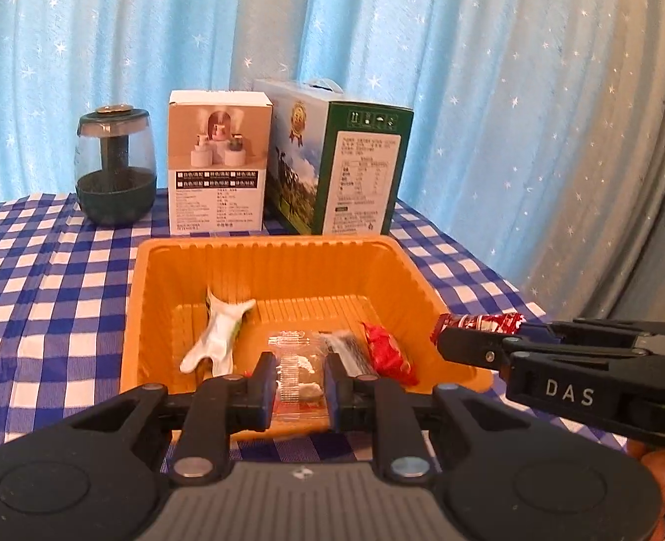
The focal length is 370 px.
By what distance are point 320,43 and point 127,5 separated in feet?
1.352

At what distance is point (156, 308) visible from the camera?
29.9cm

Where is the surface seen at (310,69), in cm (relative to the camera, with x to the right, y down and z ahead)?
(-4.0, -43.1, 71.1)

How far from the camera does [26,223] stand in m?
0.434

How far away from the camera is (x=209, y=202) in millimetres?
479

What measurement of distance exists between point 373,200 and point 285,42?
1.149 ft

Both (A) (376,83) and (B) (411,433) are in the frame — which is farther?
(A) (376,83)

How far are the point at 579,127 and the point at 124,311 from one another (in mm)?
1153

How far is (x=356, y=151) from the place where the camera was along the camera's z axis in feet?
1.424

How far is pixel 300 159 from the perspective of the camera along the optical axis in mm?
466

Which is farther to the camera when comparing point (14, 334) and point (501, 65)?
point (501, 65)

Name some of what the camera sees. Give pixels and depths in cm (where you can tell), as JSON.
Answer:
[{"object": "red packet", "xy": [388, 354], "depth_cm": 31.9}, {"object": "dark jar", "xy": [115, 166], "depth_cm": 44.5}, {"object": "white box", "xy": [217, 160], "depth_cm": 45.2}, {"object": "clear-wrapped snack", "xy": [299, 379]}, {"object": "white packet", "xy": [217, 339], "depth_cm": 29.9}, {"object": "checked table", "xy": [39, 304], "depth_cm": 30.7}]

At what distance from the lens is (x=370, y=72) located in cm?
66.4

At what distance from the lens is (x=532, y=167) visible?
84.7 cm

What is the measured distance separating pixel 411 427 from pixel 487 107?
0.879 m

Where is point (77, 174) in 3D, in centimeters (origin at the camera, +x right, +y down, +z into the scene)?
(-35.9, -13.8, 42.2)

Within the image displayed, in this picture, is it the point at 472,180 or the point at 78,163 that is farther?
the point at 472,180

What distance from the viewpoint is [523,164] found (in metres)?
0.830
